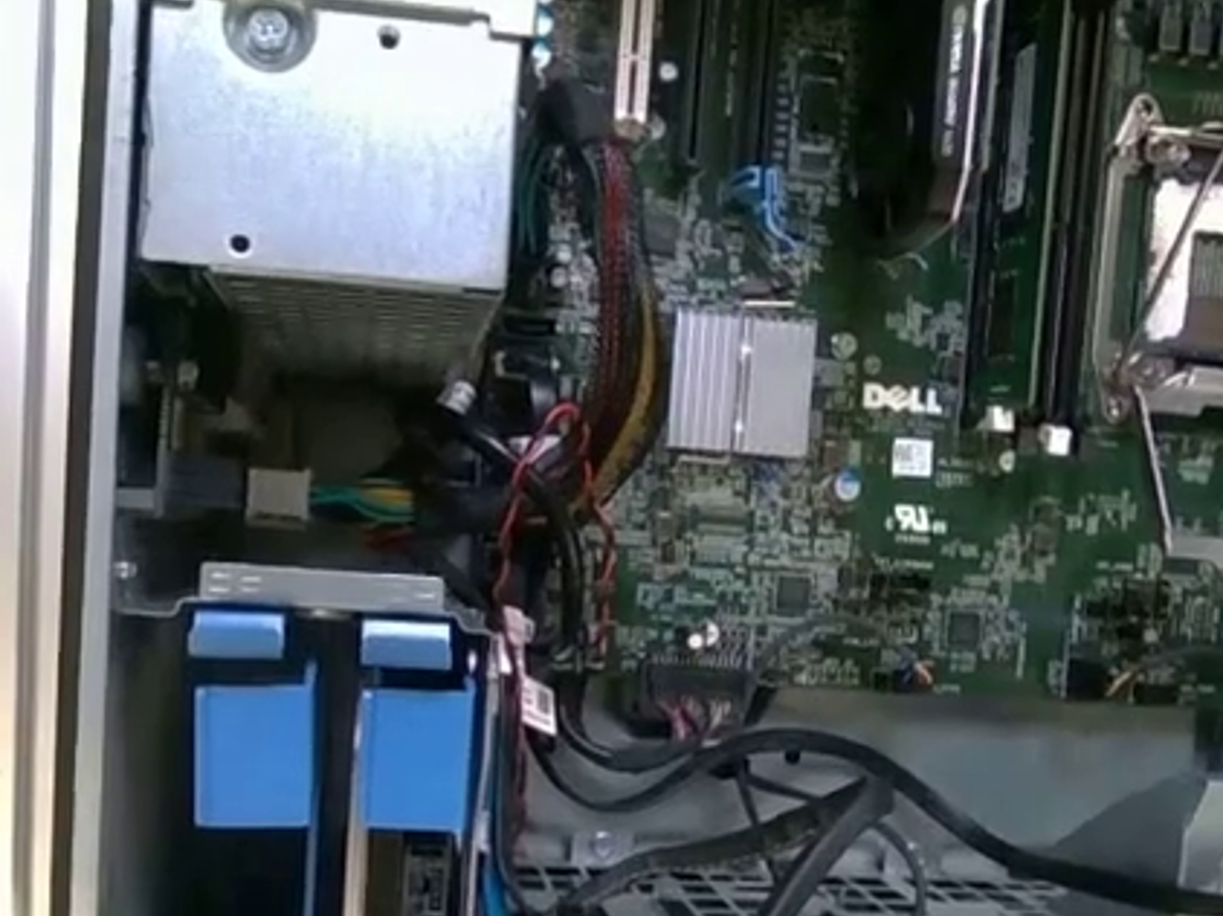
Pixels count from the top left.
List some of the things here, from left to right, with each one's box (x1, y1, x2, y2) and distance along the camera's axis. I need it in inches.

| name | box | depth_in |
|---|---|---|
| black cable | [406, 533, 490, 612] | 11.4 |
| black cable | [490, 681, 530, 916] | 10.8 |
| black cable | [556, 673, 707, 774] | 13.8 |
| black cable | [559, 794, 838, 910] | 14.7 |
| silver heatsink | [667, 307, 817, 461] | 13.5 |

